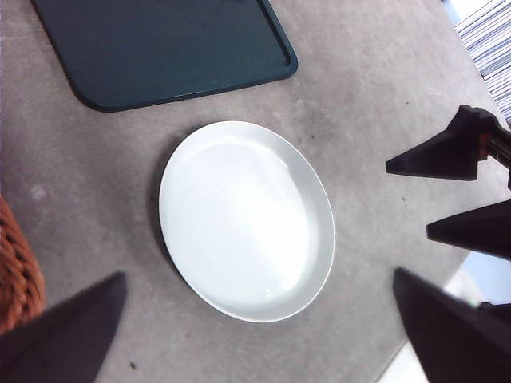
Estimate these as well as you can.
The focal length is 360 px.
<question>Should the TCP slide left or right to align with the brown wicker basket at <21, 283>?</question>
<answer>left</answer>
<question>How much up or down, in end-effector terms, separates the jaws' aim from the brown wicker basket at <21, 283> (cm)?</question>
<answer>down 3.2</answer>
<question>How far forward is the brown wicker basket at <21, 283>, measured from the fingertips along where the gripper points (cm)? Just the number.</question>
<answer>4.4</answer>
